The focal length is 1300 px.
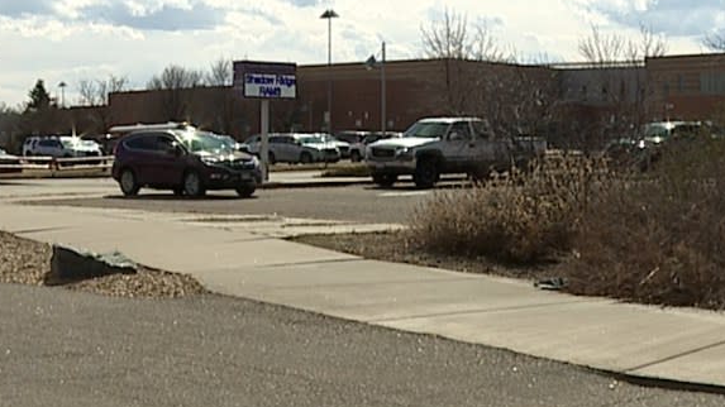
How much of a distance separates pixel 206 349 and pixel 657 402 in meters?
3.56

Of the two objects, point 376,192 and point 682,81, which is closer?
point 376,192

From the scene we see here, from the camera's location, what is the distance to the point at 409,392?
8611 mm

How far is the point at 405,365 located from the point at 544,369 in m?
1.00

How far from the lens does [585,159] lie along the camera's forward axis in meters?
16.8

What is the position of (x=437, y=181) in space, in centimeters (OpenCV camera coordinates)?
(190, -57, 3321)

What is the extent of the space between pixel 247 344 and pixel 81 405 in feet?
7.79

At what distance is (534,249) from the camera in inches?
611

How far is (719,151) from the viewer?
14.2 metres

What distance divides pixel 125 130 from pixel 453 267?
46.8 meters

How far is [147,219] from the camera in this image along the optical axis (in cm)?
2130

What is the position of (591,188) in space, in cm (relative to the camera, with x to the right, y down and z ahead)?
(276, -18, 1580)

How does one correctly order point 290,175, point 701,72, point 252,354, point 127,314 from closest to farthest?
1. point 252,354
2. point 127,314
3. point 290,175
4. point 701,72

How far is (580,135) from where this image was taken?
18.9 metres

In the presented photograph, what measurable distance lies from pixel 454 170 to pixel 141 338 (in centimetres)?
2287

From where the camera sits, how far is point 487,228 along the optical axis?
52.0 ft

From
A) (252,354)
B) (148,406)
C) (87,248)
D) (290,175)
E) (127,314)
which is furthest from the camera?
(290,175)

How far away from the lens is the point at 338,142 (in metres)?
68.2

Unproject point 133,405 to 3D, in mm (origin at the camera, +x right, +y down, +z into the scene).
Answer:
(-1439, 1267, 8169)

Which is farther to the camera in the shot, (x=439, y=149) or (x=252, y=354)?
(x=439, y=149)

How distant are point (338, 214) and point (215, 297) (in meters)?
10.4

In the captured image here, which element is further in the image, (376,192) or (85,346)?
(376,192)

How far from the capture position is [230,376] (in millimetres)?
9115
